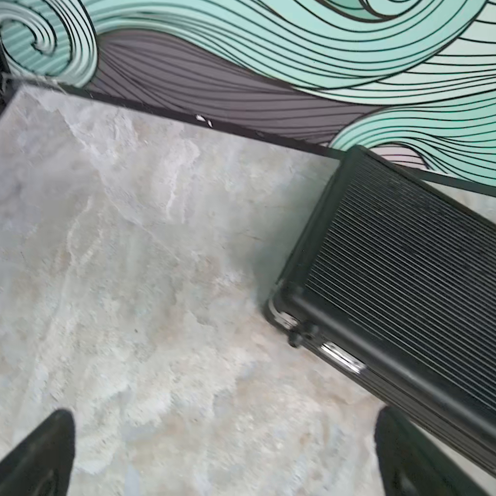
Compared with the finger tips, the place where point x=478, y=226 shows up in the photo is higher.
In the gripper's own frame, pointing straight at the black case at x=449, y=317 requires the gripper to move down.
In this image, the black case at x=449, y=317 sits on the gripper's right.
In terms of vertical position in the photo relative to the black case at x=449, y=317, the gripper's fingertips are further down.
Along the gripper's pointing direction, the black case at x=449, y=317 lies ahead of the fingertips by 6.0 in.
